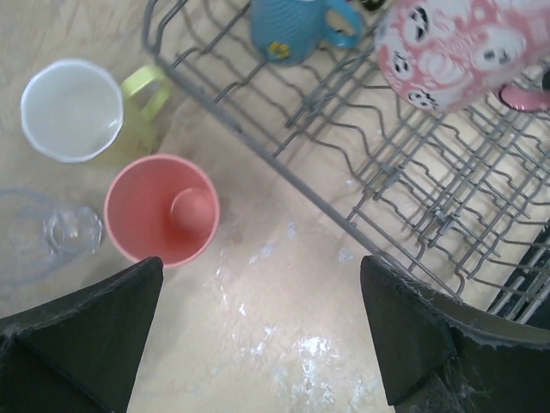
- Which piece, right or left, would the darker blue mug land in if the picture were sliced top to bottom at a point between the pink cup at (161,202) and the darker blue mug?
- Right
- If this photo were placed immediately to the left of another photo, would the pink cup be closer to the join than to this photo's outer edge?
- No
